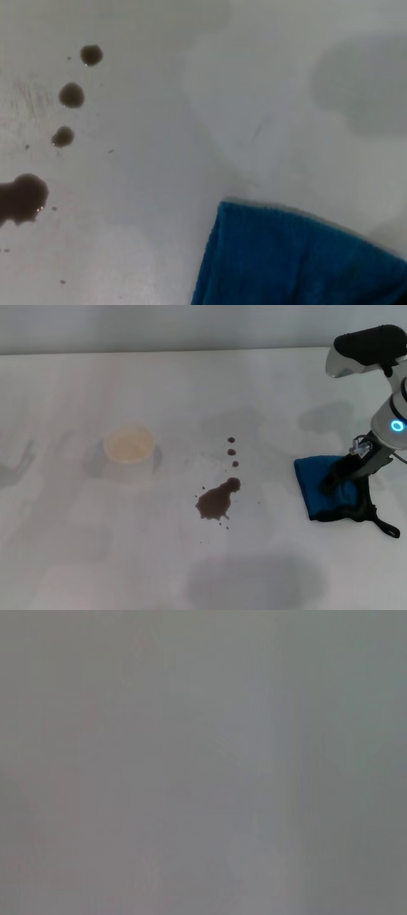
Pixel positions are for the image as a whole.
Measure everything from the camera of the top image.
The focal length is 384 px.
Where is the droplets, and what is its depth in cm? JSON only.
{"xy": [71, 95], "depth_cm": 21.8}
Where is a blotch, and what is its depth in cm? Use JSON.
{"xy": [22, 197], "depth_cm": 21.1}
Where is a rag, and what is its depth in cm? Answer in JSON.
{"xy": [285, 261], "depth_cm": 19.8}
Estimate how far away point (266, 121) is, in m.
0.211
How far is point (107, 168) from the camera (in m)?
0.211
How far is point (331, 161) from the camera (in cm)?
20.6
